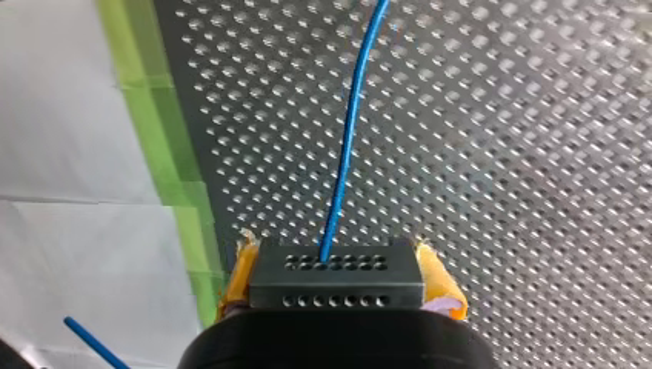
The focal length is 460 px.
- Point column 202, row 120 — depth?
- Close to 41.4 centimeters.
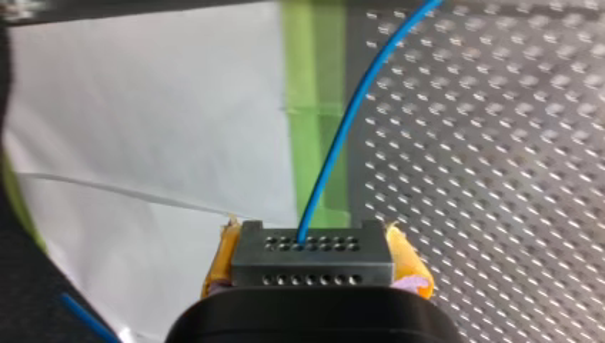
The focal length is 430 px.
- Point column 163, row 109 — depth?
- Close to 41.5 centimeters.
